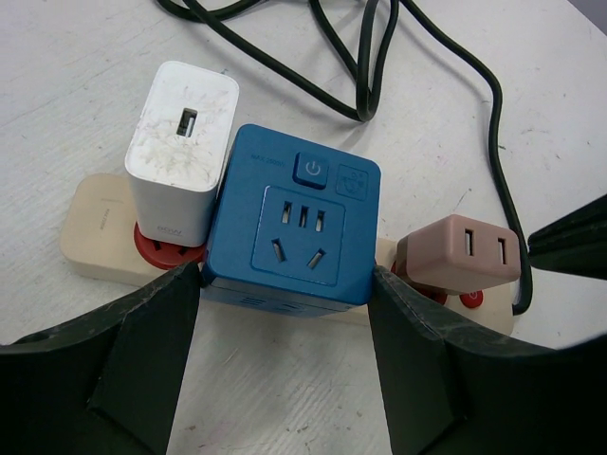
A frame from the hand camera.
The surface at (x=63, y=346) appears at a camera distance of 2.6 in.
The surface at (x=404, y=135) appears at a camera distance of 11.2 in.
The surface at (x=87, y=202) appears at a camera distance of 6.9 in.
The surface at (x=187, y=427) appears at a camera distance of 7.0 in.
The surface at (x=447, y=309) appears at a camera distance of 3.8 in.
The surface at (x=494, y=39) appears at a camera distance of 14.3 in.
